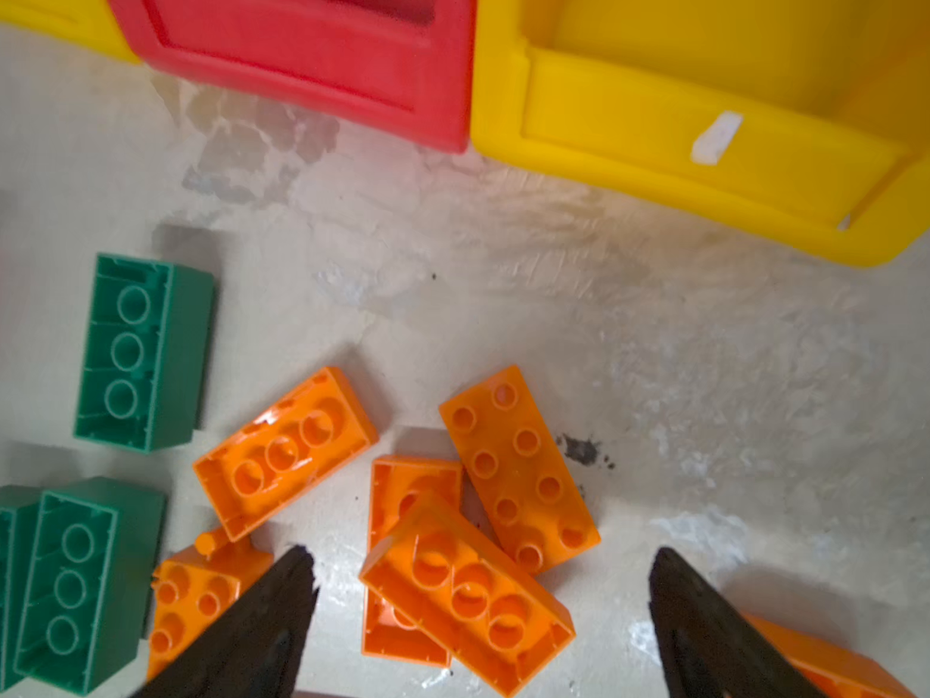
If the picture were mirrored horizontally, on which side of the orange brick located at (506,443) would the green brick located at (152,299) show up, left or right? right
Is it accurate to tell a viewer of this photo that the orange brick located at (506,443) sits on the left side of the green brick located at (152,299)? no
